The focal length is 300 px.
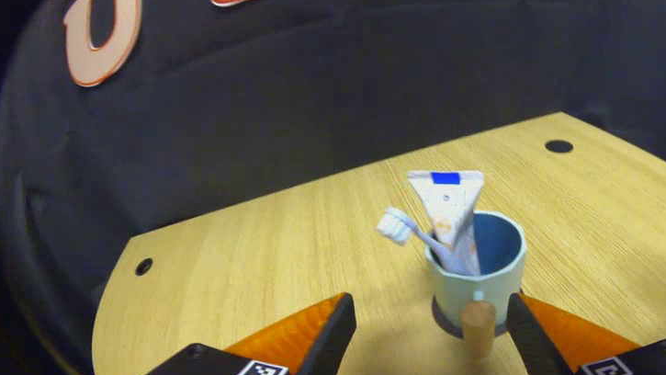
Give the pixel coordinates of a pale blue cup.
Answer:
[477,275]

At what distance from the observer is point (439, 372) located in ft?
0.727

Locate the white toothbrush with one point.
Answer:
(397,227)

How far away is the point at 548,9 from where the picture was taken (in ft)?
1.182

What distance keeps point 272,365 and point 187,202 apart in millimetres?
631

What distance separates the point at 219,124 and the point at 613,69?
916 mm

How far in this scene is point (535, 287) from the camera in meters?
0.259

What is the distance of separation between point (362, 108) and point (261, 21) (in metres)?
0.261

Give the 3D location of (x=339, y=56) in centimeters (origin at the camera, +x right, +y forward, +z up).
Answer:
(-0.2, 46.1, 25.2)

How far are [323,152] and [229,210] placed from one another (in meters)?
0.265

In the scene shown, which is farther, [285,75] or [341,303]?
[285,75]

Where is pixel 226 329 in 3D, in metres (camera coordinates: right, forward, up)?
(-0.177, 0.376, -0.234)

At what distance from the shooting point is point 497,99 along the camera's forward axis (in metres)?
0.493

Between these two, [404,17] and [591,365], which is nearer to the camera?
[591,365]

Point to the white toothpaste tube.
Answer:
(447, 210)

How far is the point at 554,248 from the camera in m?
0.288

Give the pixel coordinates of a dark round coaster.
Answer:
[444, 320]

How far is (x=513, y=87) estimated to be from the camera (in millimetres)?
476

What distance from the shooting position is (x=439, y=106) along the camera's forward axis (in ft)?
1.656

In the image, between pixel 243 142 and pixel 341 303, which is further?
pixel 243 142

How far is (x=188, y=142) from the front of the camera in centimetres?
54.1

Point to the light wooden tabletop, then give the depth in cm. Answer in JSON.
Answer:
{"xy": [642, 247], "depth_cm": 21.3}
